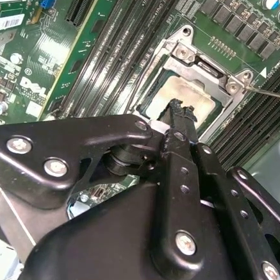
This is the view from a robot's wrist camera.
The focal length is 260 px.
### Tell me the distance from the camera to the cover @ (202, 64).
17.7 cm

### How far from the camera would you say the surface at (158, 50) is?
17.8 cm

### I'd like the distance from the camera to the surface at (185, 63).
17.9 cm

